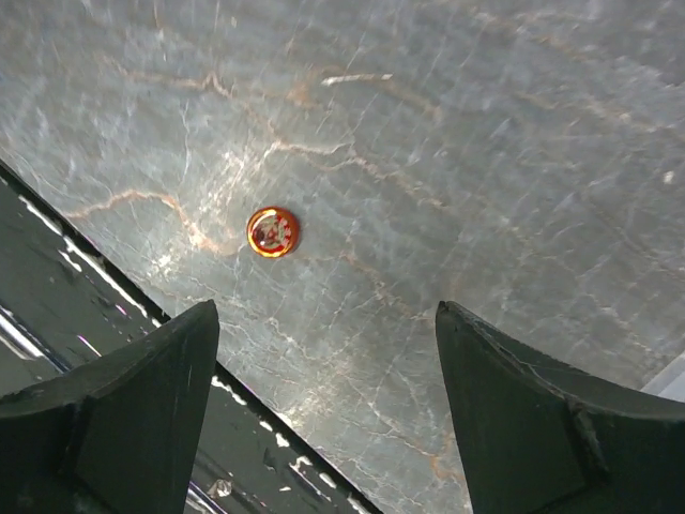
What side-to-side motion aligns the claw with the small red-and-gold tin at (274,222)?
For the small red-and-gold tin at (274,222): 27 millimetres to the left.

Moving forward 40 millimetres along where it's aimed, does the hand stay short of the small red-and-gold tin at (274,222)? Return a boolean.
true

